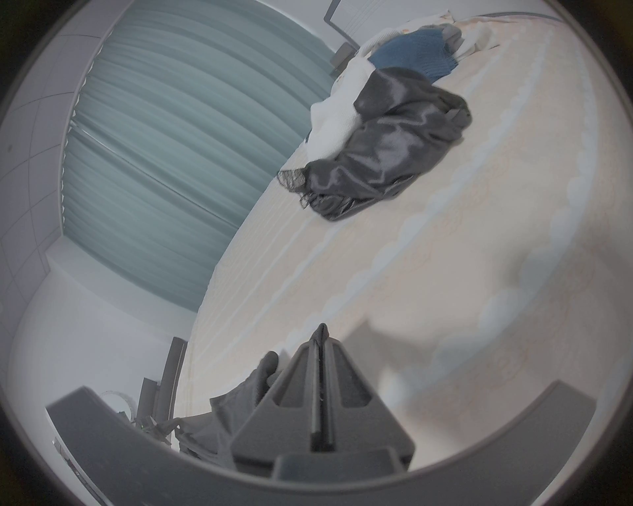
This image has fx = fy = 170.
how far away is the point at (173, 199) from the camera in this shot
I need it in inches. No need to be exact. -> 51 in
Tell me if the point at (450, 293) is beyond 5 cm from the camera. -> yep
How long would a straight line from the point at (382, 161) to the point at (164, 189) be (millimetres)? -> 1897 mm
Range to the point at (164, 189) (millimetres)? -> 1210 mm
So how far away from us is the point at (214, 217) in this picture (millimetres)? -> 1482 mm
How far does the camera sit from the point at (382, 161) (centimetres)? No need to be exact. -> 14 cm
